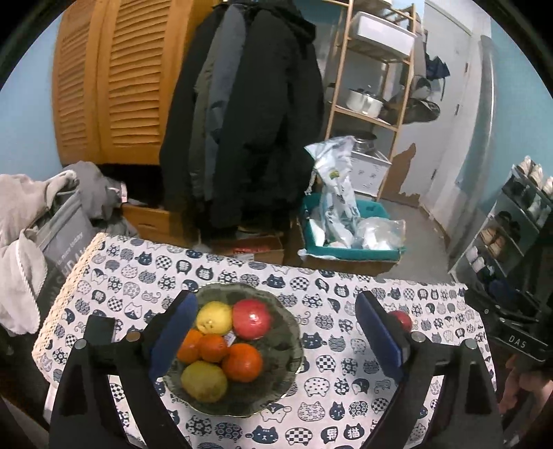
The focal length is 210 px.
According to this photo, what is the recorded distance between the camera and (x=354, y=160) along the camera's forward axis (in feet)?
2.393

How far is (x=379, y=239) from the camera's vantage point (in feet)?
2.108

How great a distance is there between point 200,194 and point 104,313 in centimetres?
44.0

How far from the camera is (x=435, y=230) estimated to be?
148.5cm

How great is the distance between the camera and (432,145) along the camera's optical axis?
1.336m

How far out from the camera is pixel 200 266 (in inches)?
17.11

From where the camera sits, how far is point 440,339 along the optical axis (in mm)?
367

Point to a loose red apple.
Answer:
[401, 319]

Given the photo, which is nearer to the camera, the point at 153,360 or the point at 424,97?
the point at 153,360

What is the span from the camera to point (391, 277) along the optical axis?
1.016 meters

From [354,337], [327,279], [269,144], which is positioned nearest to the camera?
[354,337]

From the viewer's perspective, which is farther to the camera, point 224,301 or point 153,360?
point 224,301

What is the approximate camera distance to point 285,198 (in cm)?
67.0

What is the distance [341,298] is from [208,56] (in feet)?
2.307

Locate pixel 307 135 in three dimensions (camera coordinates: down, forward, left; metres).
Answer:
(-0.285, 0.568, -0.094)

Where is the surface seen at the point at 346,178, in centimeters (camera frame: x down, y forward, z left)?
(-18.7, 68.3, -24.4)

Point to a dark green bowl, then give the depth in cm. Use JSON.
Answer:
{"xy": [287, 345], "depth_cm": 33.6}

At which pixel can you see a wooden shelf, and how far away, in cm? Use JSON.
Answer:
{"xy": [373, 114], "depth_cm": 68.0}

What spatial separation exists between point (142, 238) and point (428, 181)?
2223mm

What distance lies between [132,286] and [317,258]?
0.488 meters
